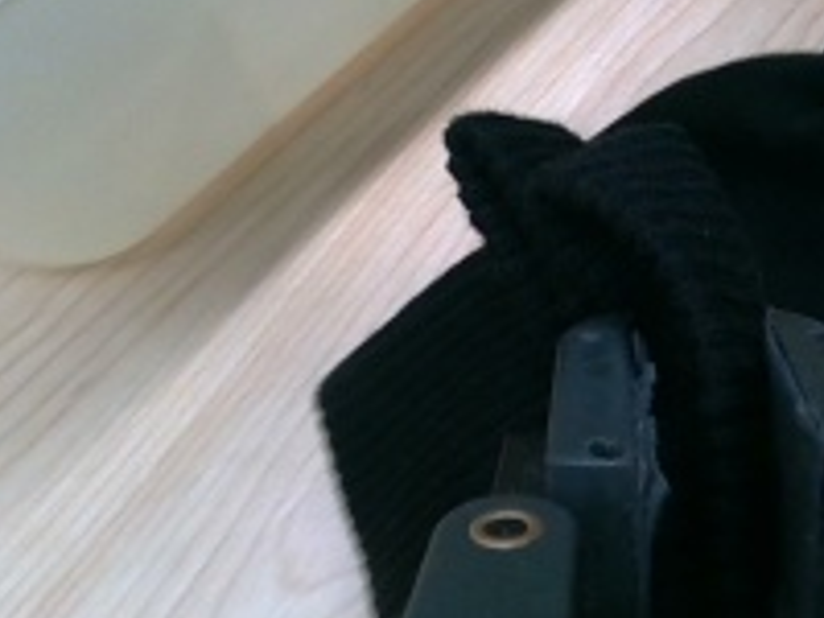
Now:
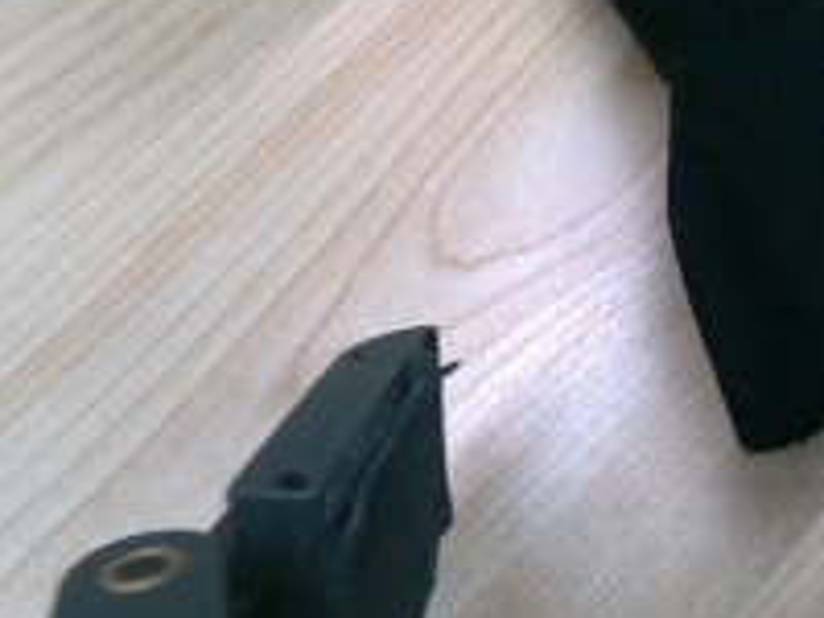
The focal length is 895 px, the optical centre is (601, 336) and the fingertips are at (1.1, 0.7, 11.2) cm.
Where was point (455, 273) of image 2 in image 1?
[301, 595]
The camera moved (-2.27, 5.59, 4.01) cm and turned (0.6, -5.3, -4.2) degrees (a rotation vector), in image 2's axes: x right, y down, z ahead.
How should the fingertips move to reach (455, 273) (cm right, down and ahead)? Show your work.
Match in image 1: (301, 595)
Lens distortion: small
With the camera's turn undone = (301, 595) rotated by (-0.6, 5.3, 4.2) degrees = (372, 579)
Disparity in y = 579 − 273 = 306 px
Pixels from centre = 579 − 336 = 243 px
Depth = (focal length × move down − pixels from centre × move ahead) / disparity = (895 × 5.59 − 243 × 4.01) / 306 = (5003.05 − 974.43) / 306 = 4028.62 / 306 = 13.2 cm
Right of the camera = (x − centre x) × depth / focal length = (455 − 601) × 13.2 / 895 = -2.2 cm
Down from the camera = (y − centre y) × depth / focal length = (273 − 336) × 13.2 / 895 = -0.9 cm
Offset = (right, down, depth) − fingertips = (-2.2, -0.9, 13.2) − (1.1, 0.7, 11.2) = (-3.3, -1.6, 2.0) cm
Between the fingers? no
